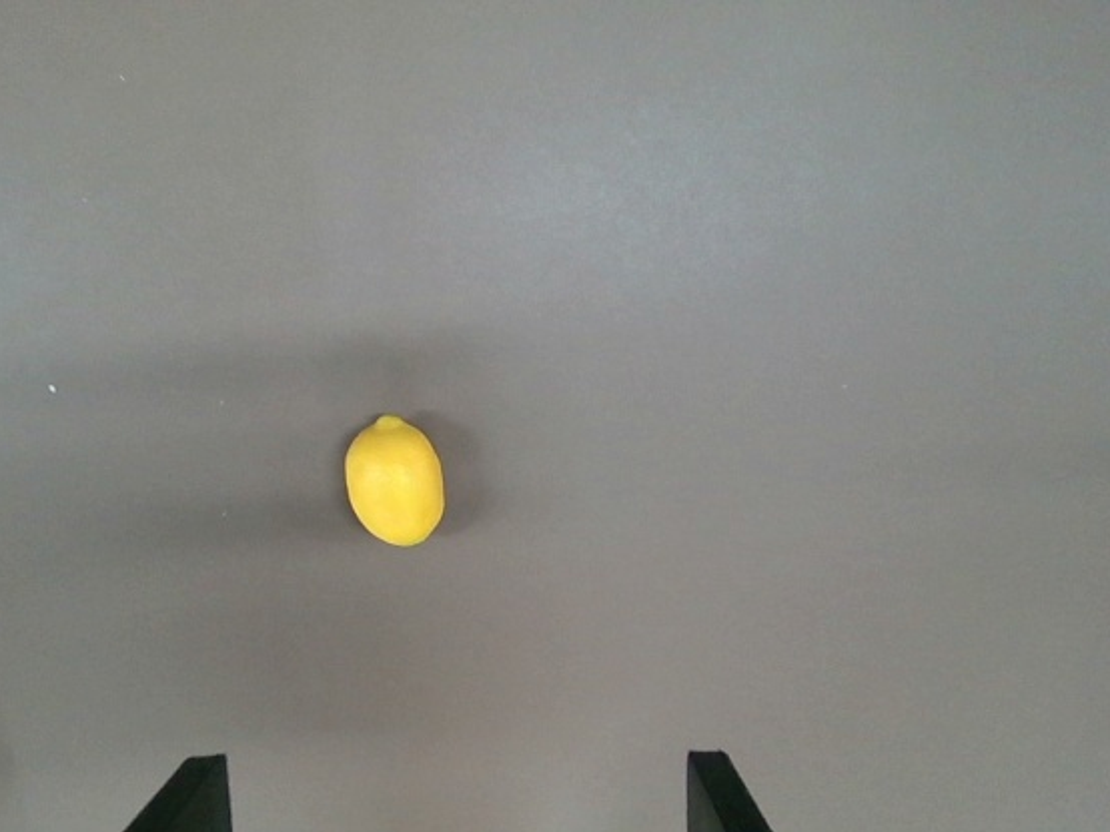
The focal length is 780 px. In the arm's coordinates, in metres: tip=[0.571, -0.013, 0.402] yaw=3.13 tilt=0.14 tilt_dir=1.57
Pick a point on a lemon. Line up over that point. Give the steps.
Lemon: pixel (391, 462)
Where the gripper would land: (487, 424)
Gap right in the picture ≈ -0.063 m
Gap up in the picture ≈ -0.014 m
Picture right, in the arm's axes = (cos(yaw), sin(yaw)) = (cos(3.13), sin(3.13)) = (-1.000, 0.012)
Picture up, in the arm's axes = (-sin(yaw), cos(yaw)) = (-0.012, -1.000)
Move = gap right × picture right + gap up × picture up = -0.063 × (-1.000, 0.012) + (-0.014) × (-0.012, -1.000) = (0.063, 0.013) m
New position = tip + move = (0.571, -0.013) + (0.063, 0.013) = (0.634, 0.000) m
Length of the move = √(0.063² + 0.013²) = 0.064 m
Lined up to begin with (within 0.02 m)? 0.064 ≥ 0.02, so no
